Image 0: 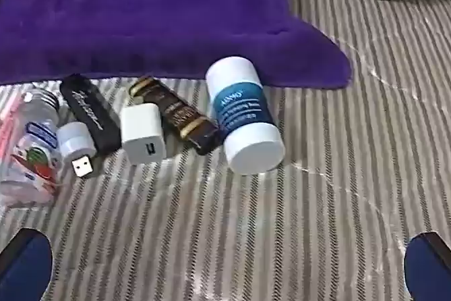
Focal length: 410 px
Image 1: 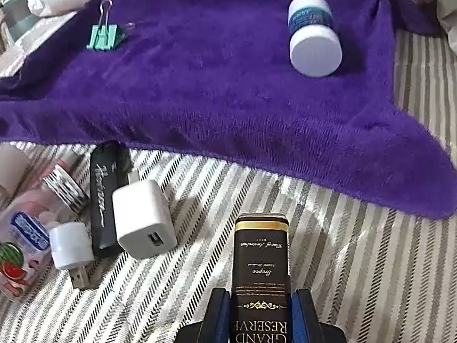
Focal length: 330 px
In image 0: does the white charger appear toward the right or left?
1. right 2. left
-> 2. left
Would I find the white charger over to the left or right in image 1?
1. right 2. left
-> 2. left
